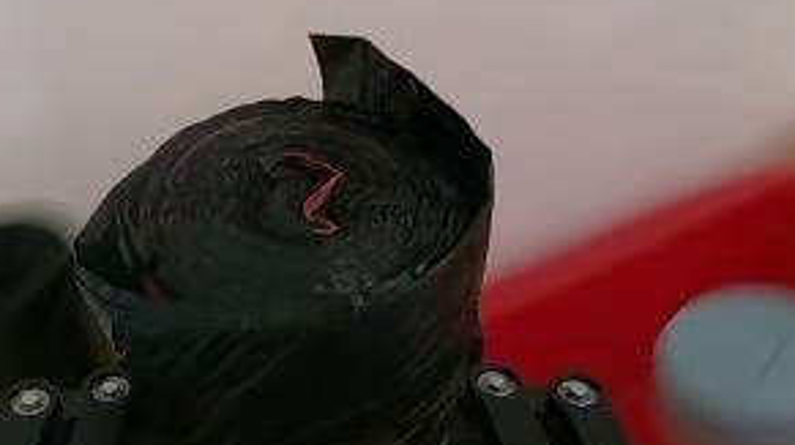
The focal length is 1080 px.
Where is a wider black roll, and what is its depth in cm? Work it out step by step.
Pixel: (282, 271)
Opposite edges: (156, 421), (491, 185)
Size in pixels = sqrt((491 - 156)**2 + (421 - 185)**2) = 410 px
Real size ~ 5.6 cm
Depth = focal length * real size / size in pixels = 1080 * 5.6 / 410 = 14.8 cm
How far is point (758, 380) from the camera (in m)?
0.290
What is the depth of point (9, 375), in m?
0.245
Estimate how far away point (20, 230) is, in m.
0.268
